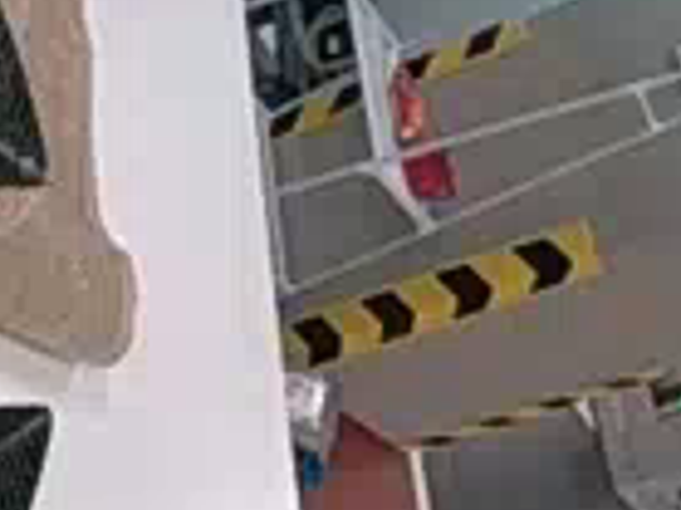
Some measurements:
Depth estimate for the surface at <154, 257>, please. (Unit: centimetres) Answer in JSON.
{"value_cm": 50.8}
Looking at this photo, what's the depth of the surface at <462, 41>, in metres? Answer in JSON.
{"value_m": 2.665}
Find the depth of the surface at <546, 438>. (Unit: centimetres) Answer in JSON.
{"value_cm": 520.9}
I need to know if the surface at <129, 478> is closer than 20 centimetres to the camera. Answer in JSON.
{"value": false}
